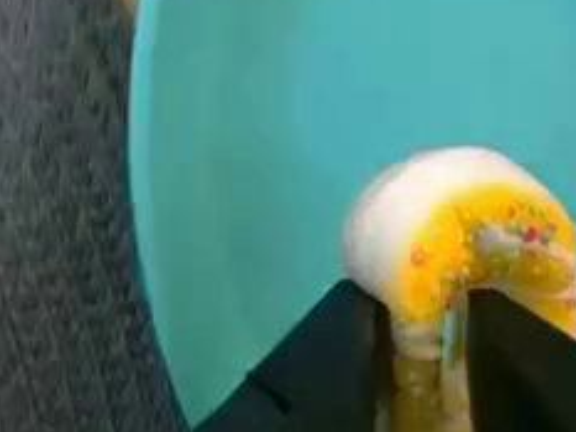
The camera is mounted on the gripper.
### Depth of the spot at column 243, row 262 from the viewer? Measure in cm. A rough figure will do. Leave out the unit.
14

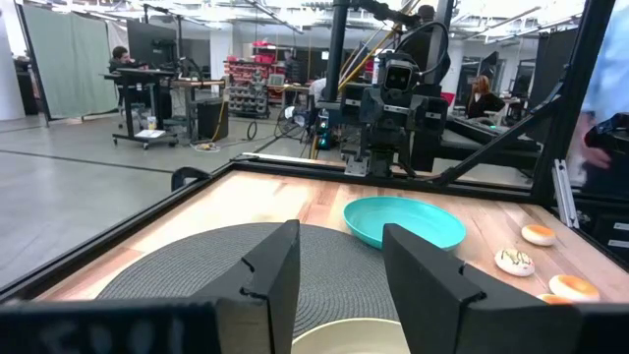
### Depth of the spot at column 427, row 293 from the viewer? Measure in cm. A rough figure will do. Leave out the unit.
8

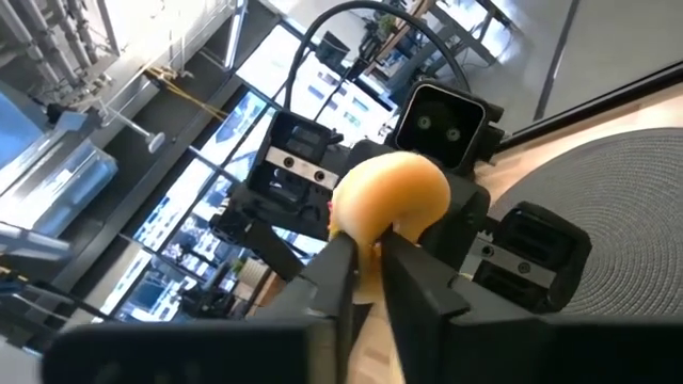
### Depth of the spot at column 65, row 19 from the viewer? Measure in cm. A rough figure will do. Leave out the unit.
255

